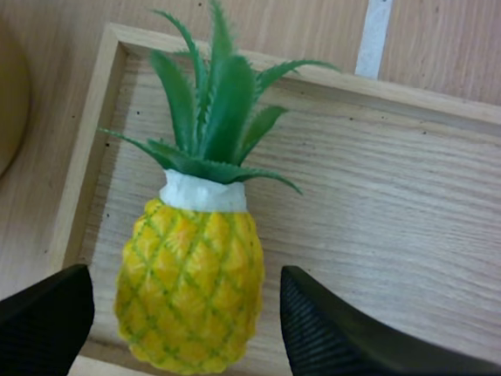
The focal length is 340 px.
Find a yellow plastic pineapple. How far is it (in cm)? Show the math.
Position in the image: (191, 282)
Endpoints: (139, 359), (239, 55)
Size in the image = √((239 − 139)² + (359 − 55)²) = 320 px
True size ≈ 10.4 cm
Distance from the camera = focal length × true size ÷ size in the image = 340 × 10.4 ÷ 320 = 11.1 cm
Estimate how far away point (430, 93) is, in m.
0.15
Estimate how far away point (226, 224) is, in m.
0.12
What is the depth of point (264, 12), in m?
0.18
